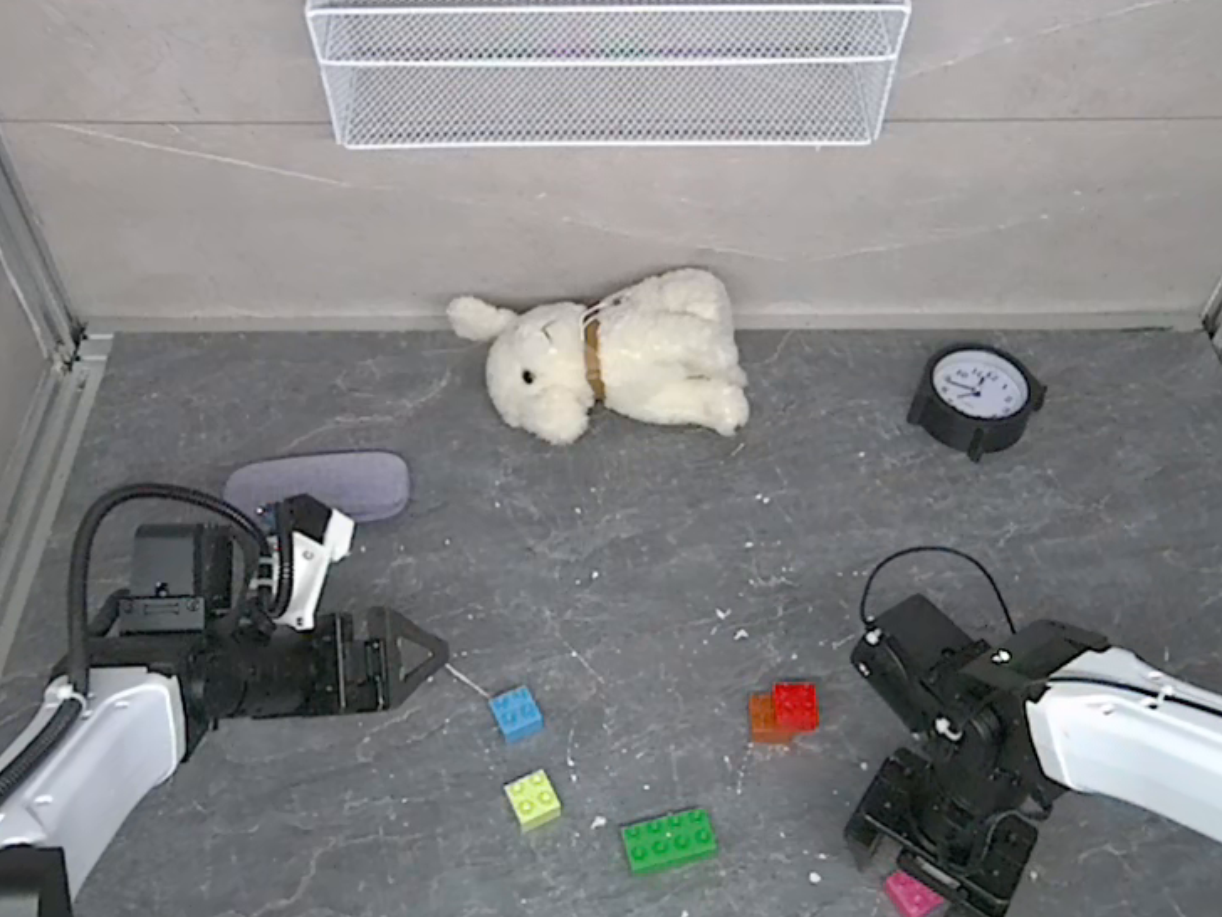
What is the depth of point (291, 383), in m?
1.189
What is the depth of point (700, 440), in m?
1.138
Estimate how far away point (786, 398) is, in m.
1.170
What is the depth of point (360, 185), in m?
1.140
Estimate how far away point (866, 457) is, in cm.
112.6
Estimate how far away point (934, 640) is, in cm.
73.6
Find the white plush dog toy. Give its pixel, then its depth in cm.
(660, 341), 107.7 cm
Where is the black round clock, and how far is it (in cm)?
(974, 400), 113.6 cm
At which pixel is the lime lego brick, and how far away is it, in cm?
(534, 798), 90.1 cm
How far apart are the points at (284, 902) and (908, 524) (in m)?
0.600
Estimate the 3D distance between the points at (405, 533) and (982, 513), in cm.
51.2
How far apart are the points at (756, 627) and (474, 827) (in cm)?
28.3
